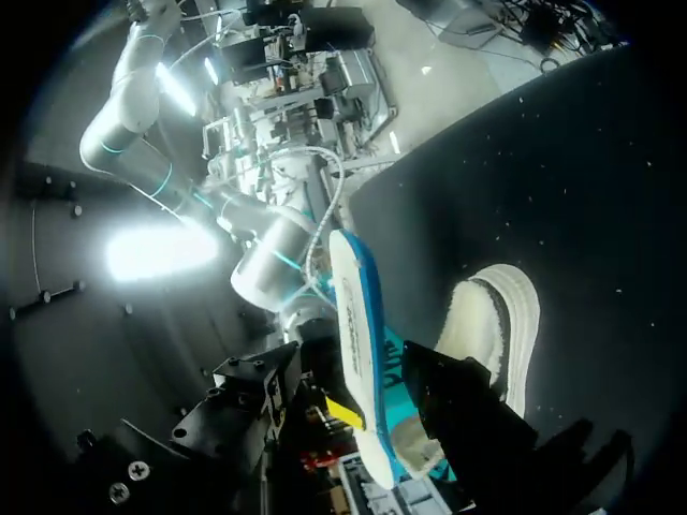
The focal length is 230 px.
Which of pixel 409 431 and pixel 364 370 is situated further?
pixel 409 431

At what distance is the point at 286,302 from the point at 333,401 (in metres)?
0.23

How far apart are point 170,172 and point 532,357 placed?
73.1 centimetres

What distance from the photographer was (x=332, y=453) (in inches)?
82.69

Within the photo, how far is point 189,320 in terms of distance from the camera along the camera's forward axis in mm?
2944

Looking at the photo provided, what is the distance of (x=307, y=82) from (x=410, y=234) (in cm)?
464.7

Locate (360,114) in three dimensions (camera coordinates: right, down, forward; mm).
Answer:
(90, -1431, 1818)

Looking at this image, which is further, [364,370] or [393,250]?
[393,250]

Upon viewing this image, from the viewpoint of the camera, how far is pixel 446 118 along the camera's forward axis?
0.98 meters

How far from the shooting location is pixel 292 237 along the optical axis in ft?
1.16

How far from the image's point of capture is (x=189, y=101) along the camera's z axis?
265.5 cm

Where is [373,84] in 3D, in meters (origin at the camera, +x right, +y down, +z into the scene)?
(0.174, -1.406, 1.350)

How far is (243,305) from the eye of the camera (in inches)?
210.15

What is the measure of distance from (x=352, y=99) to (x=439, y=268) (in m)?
2.16

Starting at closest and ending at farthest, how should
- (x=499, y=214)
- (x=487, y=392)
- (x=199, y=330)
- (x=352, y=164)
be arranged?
(x=487, y=392) < (x=499, y=214) < (x=352, y=164) < (x=199, y=330)

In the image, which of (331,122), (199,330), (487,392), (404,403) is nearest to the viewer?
(487,392)

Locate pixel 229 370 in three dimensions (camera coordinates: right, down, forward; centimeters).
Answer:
(-4.7, 4.1, 7.1)

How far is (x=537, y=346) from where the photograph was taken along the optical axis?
0.14 meters

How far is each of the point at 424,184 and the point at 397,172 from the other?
0.07 metres

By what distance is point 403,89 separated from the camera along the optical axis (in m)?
1.20

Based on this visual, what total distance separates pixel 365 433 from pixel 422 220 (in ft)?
0.87

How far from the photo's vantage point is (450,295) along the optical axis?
27.9 cm
